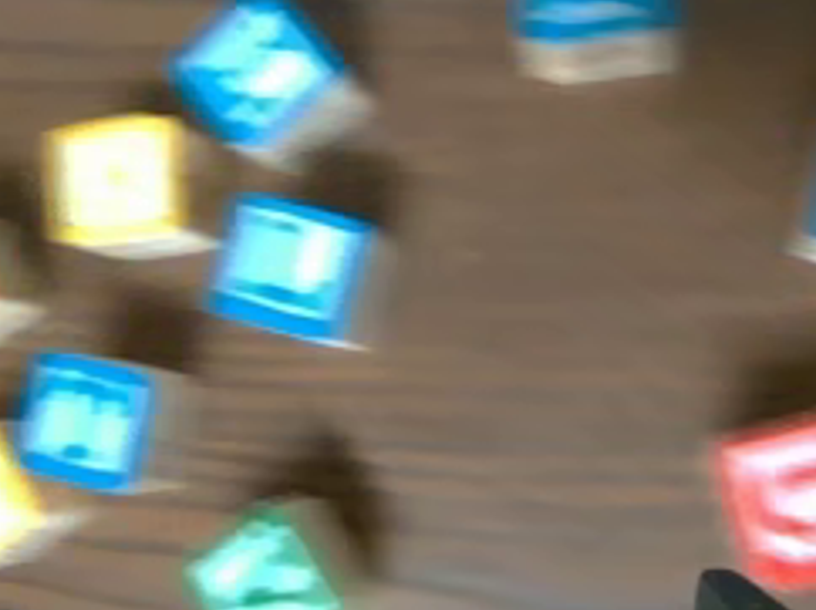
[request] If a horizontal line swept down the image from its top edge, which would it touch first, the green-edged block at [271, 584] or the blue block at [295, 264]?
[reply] The blue block.
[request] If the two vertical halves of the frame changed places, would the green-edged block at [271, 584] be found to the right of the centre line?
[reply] Yes.
